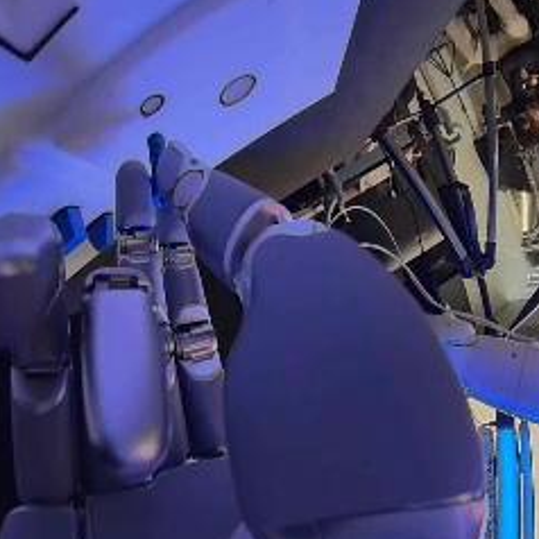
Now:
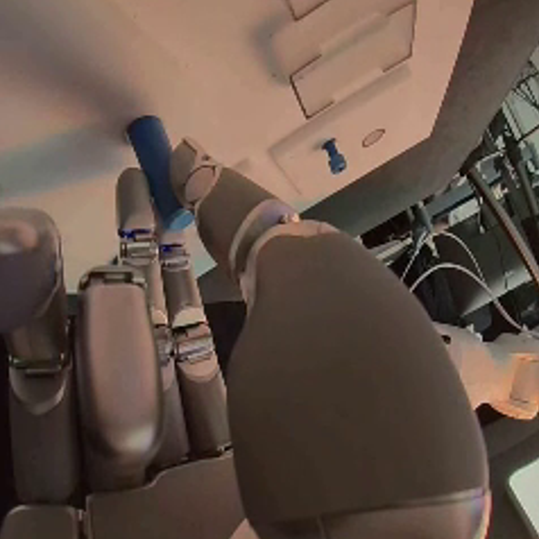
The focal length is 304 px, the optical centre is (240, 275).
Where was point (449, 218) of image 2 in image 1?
[360, 184]
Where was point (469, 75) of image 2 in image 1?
[390, 5]
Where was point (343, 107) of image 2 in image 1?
[160, 37]
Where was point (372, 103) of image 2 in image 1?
[219, 26]
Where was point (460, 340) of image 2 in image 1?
hidden
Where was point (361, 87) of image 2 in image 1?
out of view
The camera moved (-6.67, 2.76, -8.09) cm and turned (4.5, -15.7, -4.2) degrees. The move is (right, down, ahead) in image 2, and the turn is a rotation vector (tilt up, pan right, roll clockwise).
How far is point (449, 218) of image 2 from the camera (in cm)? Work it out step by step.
Match in image 1: (360, 184)
Lens distortion: too large to triangulate
Depth ≈ 127.6 cm
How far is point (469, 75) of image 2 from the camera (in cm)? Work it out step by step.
Match in image 1: (390, 5)
Lens distortion: too large to triangulate
Depth ≈ 21.6 cm
